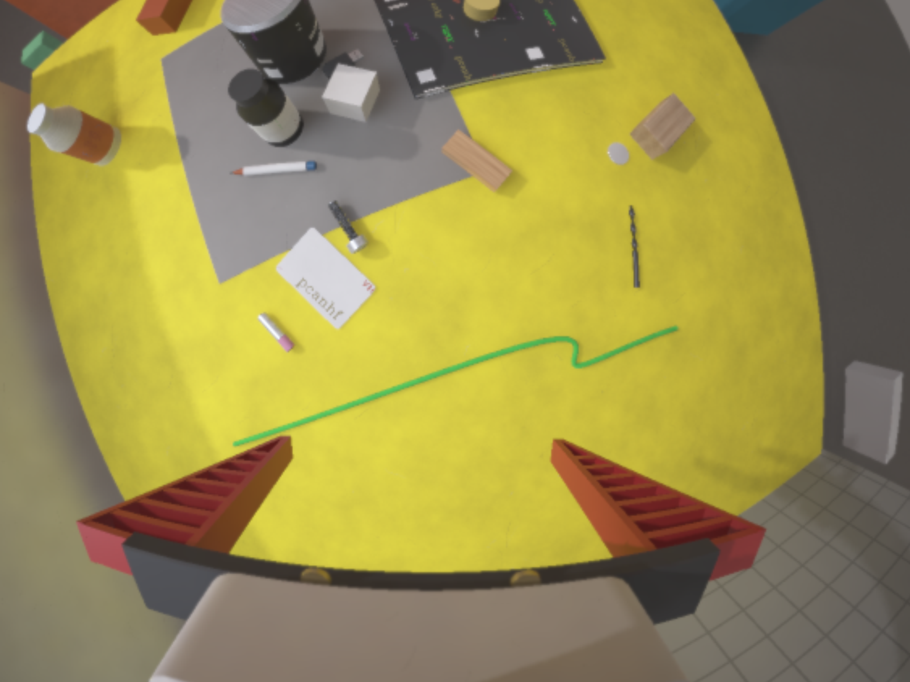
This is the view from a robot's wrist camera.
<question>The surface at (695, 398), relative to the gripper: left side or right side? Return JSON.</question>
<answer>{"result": "right"}</answer>
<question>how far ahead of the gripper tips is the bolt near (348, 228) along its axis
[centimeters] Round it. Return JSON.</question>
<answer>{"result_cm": 23}</answer>
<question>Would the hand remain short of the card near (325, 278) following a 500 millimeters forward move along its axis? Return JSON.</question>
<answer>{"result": false}</answer>
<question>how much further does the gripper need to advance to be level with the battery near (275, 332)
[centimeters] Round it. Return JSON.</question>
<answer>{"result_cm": 24}</answer>
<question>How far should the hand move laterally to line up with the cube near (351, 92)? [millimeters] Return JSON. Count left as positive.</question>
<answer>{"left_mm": 64}</answer>
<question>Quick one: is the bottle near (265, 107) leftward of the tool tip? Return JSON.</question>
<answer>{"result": true}</answer>
